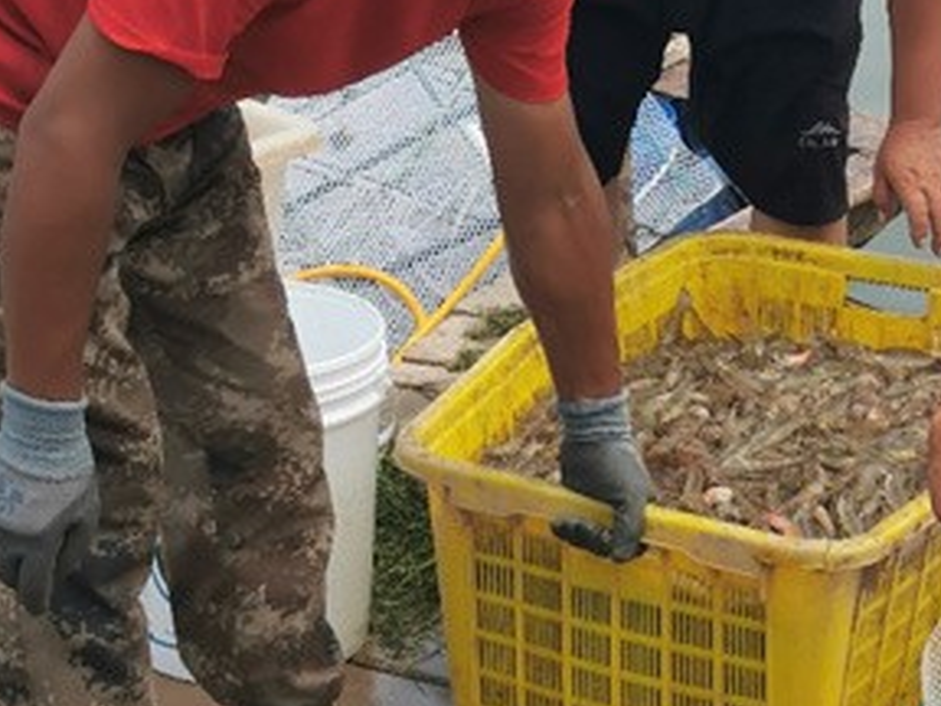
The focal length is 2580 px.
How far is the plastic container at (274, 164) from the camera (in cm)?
471.7
